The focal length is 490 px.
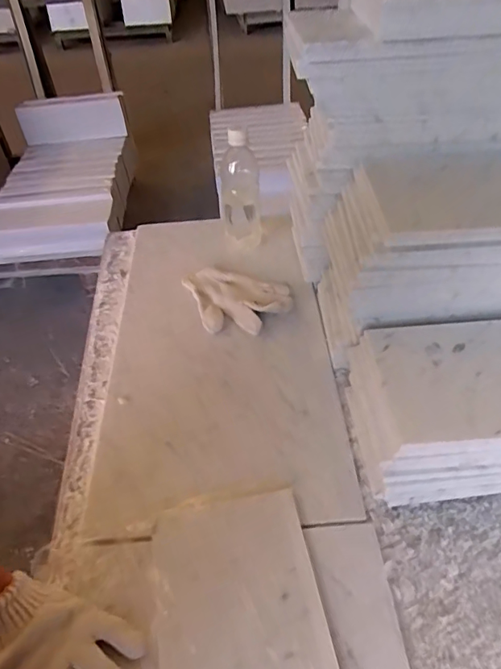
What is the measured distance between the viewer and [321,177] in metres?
0.676

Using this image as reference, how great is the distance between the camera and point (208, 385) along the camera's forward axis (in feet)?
2.196

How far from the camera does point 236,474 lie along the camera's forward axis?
1.855ft

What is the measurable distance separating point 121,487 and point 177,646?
180 mm

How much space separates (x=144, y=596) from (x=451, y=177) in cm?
55.4

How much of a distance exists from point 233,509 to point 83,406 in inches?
10.40

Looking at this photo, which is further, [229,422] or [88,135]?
[88,135]

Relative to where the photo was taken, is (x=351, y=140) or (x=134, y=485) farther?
(x=351, y=140)

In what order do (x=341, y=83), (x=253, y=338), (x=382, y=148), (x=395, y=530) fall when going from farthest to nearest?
(x=253, y=338) > (x=382, y=148) > (x=341, y=83) > (x=395, y=530)

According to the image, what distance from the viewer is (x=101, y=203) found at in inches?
81.72

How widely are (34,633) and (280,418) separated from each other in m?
0.331

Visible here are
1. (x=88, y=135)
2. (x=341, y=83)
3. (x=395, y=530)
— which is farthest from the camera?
(x=88, y=135)

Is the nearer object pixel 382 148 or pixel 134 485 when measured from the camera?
pixel 134 485

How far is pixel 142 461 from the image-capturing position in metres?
0.588

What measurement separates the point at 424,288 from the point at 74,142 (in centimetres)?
251.6

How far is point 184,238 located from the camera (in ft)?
3.009

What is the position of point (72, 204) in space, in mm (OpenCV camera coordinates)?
(-737, -537, 2037)

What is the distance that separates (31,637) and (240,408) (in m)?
0.321

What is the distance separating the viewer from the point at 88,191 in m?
2.151

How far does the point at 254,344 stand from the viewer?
712 millimetres

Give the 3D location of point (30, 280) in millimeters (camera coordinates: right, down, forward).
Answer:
(-962, -237, 2152)

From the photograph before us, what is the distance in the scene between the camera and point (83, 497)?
567 millimetres

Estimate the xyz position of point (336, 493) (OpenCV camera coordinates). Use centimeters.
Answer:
(9.4, 17.4, 54.0)
